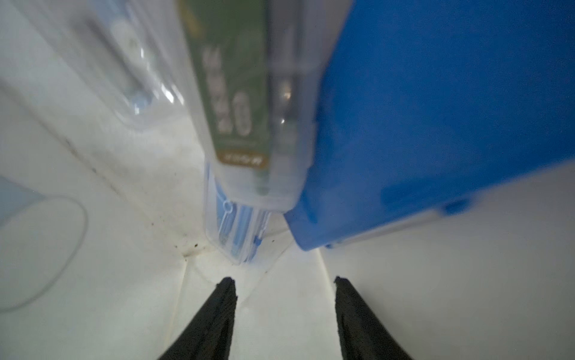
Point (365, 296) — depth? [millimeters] 114 mm
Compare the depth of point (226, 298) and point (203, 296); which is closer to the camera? point (226, 298)
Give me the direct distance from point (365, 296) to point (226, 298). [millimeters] 78 mm
